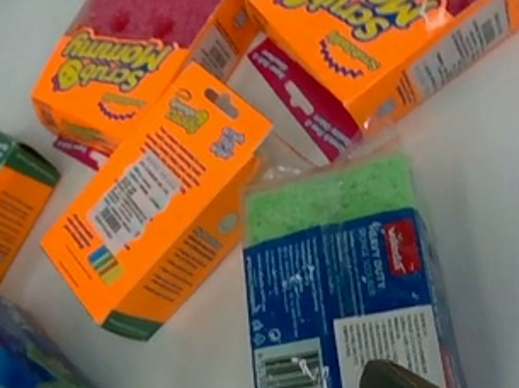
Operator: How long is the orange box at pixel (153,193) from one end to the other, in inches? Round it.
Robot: 5 inches.
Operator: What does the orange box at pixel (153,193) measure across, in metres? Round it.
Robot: 0.08 metres.
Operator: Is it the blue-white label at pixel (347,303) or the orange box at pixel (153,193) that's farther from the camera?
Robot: The orange box.
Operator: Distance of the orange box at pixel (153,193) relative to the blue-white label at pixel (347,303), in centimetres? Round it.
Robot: 13 centimetres.
